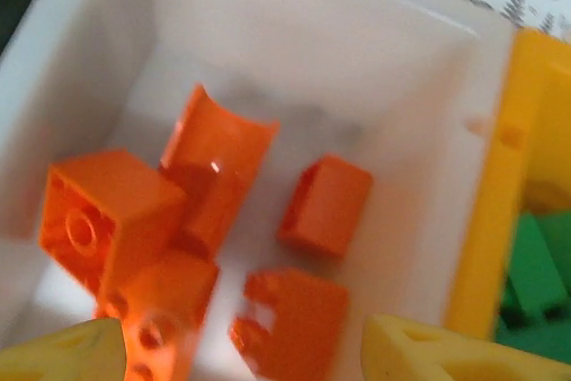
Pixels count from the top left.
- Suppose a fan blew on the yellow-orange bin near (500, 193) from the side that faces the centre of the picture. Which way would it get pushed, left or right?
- right
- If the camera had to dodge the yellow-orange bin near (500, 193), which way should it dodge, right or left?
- left
